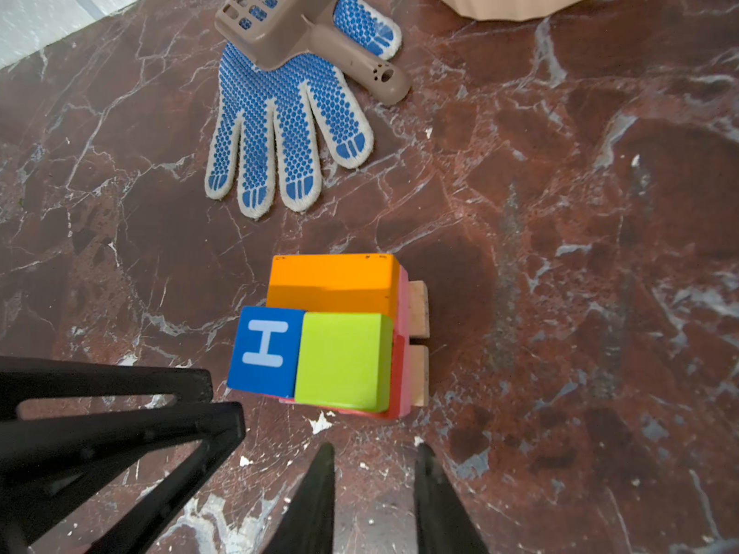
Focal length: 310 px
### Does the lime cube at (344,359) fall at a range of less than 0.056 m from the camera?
no

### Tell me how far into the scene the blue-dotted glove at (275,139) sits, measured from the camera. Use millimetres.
~224 mm

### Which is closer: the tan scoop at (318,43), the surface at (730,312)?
the surface at (730,312)

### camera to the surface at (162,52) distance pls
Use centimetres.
~30.6 cm

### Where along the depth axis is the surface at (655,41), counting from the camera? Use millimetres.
~157 mm

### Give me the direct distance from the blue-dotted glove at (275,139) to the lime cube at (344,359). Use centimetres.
~17.6 cm

